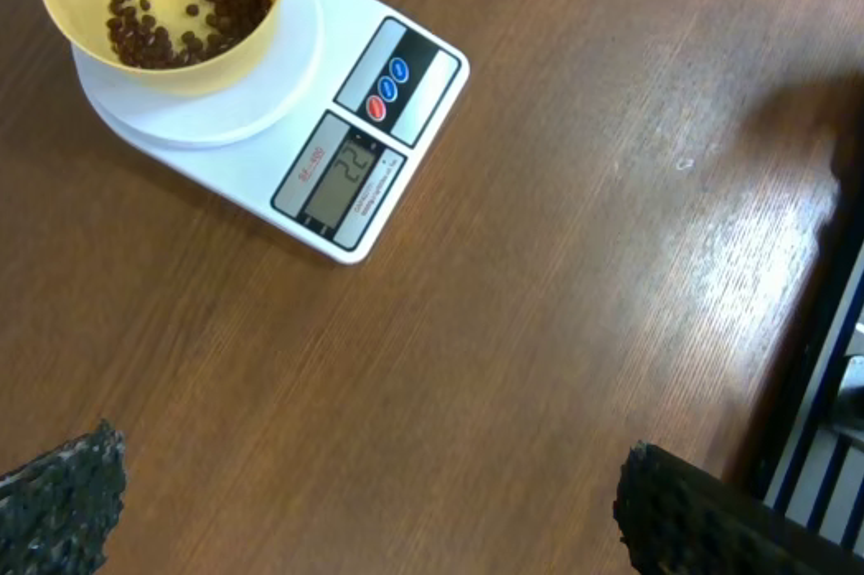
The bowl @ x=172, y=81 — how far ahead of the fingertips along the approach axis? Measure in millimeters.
206 mm more.
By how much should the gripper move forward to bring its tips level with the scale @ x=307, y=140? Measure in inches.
Roughly 9.6 in.
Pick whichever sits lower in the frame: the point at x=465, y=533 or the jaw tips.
In the frame, the point at x=465, y=533 appears lower than the jaw tips.
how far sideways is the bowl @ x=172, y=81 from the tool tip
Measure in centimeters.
That's 10.1 cm left.
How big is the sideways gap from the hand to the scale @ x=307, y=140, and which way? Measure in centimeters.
Just about 4.2 cm left.
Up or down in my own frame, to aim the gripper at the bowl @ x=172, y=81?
You'd move up.
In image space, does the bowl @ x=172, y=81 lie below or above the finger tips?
The bowl @ x=172, y=81 appears above the finger tips in the image.
